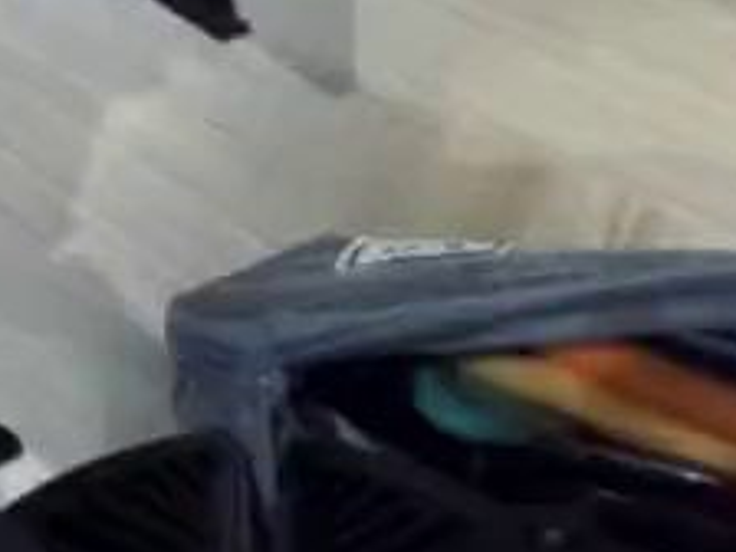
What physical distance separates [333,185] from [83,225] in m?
0.075

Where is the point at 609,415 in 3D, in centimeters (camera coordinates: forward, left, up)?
(24.4, -4.7, -2.8)

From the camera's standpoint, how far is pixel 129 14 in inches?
13.33

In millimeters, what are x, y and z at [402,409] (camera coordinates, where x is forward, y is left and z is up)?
(254, -7, -28)

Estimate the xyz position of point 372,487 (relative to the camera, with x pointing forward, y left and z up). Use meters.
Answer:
(0.157, 0.000, -0.028)

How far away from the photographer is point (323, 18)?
31.9cm

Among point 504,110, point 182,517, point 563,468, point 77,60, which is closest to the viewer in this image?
point 182,517

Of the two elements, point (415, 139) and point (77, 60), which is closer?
point (415, 139)

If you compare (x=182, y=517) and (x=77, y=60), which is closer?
(x=182, y=517)

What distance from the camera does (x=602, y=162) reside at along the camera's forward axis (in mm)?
291

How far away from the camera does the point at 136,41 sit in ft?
1.104

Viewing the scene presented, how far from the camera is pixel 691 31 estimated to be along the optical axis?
0.949 ft

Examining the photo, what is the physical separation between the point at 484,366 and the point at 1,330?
0.524ft

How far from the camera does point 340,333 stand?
9.26 inches

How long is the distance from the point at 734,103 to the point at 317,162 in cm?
10.0

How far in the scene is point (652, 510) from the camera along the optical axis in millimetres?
240

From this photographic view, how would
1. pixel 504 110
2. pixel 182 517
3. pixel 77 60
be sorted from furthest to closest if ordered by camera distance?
1. pixel 77 60
2. pixel 504 110
3. pixel 182 517

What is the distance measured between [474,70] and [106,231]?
0.109 meters

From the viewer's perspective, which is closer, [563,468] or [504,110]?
[563,468]

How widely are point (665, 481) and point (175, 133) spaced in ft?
0.532

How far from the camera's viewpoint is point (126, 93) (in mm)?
335

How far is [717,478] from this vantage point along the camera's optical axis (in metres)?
0.238
